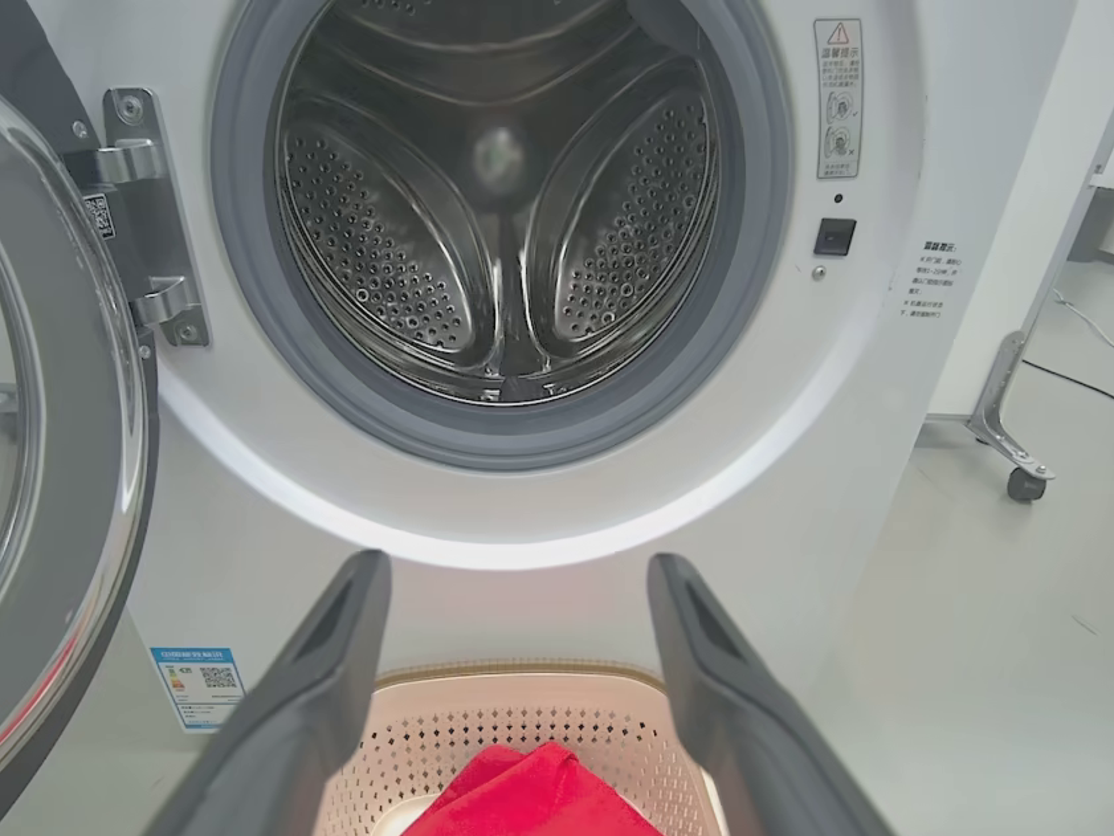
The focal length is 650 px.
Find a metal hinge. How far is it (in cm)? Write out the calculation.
Position in the image: (121, 174)
Edge pixels: (103, 99), (156, 326)
Size in the image = √((156 − 103)² + (326 − 99)²) = 233 px
Physical size ≈ 11.7 cm
Distance = focal length × physical size ÷ size in the image = 650 × 11.7 ÷ 233 = 32.6 cm
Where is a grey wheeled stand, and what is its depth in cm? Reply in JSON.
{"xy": [1027, 481], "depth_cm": 100.6}
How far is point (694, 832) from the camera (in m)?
0.443
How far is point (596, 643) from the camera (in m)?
0.524
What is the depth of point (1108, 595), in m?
0.834
